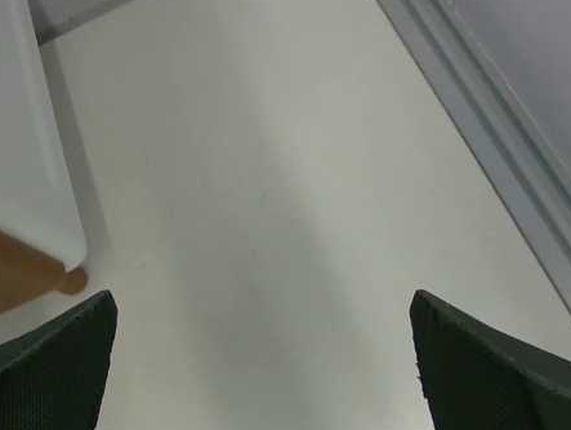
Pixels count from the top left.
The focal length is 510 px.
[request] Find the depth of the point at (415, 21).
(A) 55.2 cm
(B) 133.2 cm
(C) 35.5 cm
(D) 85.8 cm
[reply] (A) 55.2 cm
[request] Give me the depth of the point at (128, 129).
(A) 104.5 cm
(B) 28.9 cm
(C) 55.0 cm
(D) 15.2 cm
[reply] (C) 55.0 cm
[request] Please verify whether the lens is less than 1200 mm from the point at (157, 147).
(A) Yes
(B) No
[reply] (A) Yes
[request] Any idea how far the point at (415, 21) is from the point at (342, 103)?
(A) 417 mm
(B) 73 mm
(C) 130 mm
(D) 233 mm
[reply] (C) 130 mm
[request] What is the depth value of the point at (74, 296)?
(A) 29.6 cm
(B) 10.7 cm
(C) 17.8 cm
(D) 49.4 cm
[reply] (D) 49.4 cm
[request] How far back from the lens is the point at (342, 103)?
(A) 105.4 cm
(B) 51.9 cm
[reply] (B) 51.9 cm
